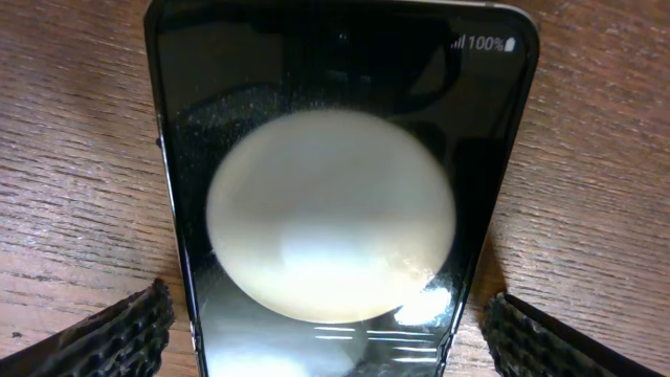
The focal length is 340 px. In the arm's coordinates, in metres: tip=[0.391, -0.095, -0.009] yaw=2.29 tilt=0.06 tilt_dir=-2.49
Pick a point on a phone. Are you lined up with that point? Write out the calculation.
Phone: at (335, 157)
Spot straight below the gripper: (331, 309)
Gap right in the picture ≈ 0.001 m
Gap up in the picture ≈ 0.047 m
Picture right, in the arm's axes = (cos(yaw), sin(yaw)) = (cos(2.29), sin(2.29)) = (-0.659, 0.752)
Picture up, in the arm's axes = (-sin(yaw), cos(yaw)) = (-0.752, -0.659)
Move = gap right · picture right + gap up · picture up = 0.001 · (-0.659, 0.752) + 0.047 · (-0.752, -0.659) = (-0.036, -0.030) m
Target = tip + move = (0.391, -0.095) + (-0.036, -0.030) = (0.355, -0.125) m
Length of the move = √((-0.036)² + (-0.030)²) = 0.047 m
Lined up (within 0.02 m)? 0.047 ≥ 0.02, so no
